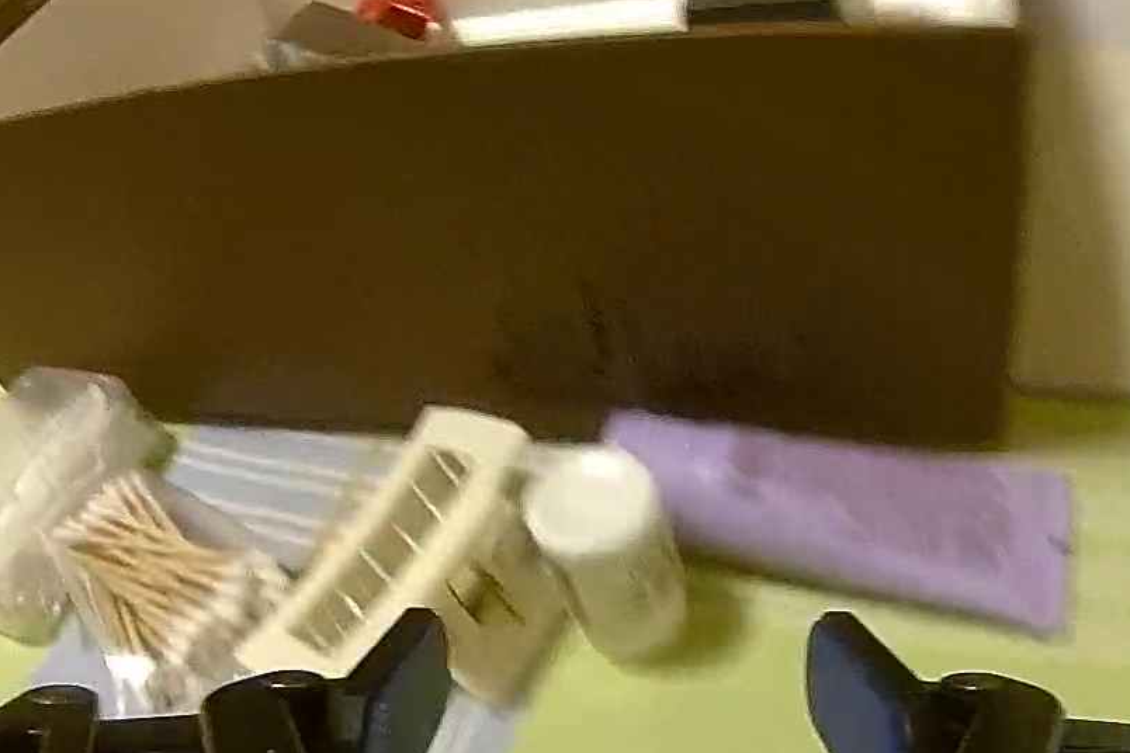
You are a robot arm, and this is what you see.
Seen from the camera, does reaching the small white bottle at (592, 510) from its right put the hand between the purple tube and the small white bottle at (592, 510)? yes
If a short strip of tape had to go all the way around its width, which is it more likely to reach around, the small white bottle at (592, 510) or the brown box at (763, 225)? the small white bottle
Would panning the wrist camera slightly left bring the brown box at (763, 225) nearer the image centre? no
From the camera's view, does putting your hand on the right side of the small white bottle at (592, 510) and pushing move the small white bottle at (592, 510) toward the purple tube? no
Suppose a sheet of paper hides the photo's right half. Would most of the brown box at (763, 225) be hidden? yes
